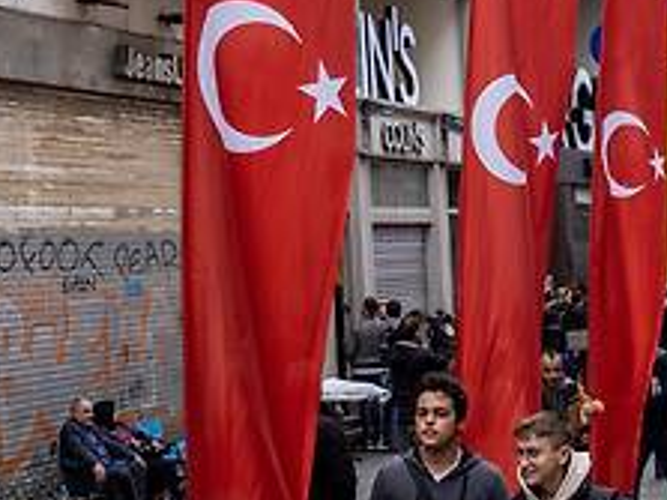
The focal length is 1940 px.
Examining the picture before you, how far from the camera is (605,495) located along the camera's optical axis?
6.85 metres

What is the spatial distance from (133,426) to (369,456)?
4.85m

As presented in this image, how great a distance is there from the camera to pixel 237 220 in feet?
25.3

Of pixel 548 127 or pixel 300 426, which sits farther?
pixel 548 127

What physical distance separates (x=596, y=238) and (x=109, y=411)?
25.6 feet

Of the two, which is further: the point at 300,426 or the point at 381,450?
the point at 381,450

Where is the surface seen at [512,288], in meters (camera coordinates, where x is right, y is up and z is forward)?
(0.95, -0.20, 10.19)

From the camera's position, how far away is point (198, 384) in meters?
7.66

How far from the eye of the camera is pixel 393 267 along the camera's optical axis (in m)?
27.5

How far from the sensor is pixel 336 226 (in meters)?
8.13

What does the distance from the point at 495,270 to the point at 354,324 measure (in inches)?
562

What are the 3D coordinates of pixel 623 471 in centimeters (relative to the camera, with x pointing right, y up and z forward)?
(177, -135, 1168)

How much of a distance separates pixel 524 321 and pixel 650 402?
677 cm

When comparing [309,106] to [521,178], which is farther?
[521,178]

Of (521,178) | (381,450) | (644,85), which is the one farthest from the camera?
(381,450)

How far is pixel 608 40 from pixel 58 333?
25.7 ft

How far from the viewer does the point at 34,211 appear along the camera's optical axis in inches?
717

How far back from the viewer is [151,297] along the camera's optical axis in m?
20.0

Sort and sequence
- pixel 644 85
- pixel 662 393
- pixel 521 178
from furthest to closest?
pixel 662 393
pixel 644 85
pixel 521 178

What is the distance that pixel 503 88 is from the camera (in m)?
10.3

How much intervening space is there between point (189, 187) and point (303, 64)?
775 millimetres

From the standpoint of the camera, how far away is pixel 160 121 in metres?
20.6

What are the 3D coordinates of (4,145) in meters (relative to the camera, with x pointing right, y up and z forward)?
(-2.94, 0.93, 17.81)
